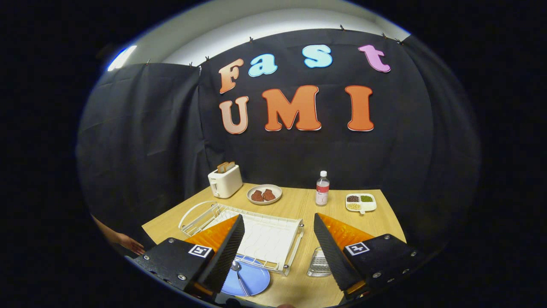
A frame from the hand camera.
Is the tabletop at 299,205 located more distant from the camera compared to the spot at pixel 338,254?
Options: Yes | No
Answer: Yes
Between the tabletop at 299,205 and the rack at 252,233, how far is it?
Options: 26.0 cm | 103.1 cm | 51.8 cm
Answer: 26.0 cm
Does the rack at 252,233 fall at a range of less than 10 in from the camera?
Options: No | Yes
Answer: No
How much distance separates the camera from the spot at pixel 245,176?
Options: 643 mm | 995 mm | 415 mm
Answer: 995 mm
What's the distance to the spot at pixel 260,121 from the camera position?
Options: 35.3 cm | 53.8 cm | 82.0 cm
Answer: 82.0 cm
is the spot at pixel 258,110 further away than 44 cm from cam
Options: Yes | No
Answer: Yes
